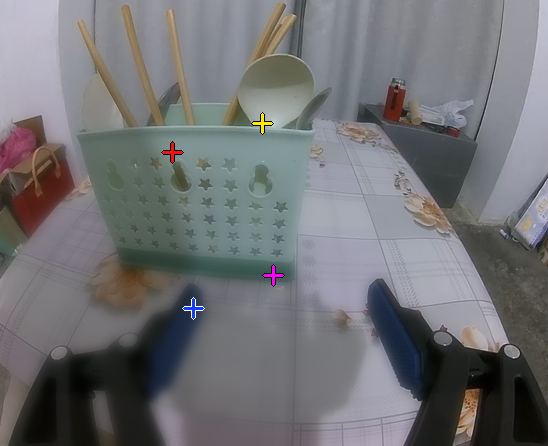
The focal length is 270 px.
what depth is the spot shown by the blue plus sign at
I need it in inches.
4.0 inches
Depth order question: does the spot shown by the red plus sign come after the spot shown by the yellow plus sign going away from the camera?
no
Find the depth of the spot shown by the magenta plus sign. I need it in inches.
9.8 inches
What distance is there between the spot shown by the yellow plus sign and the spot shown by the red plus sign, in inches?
2.9 inches
